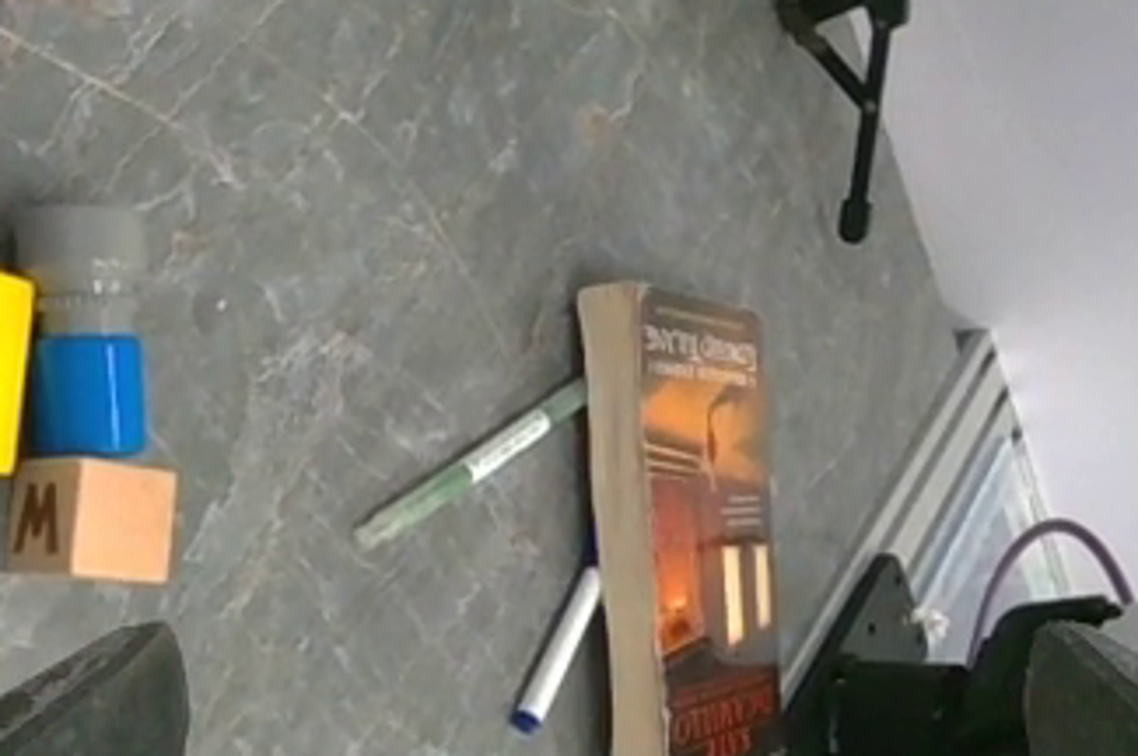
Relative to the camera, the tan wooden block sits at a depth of 38 centimetres.
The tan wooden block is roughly 4 centimetres across.
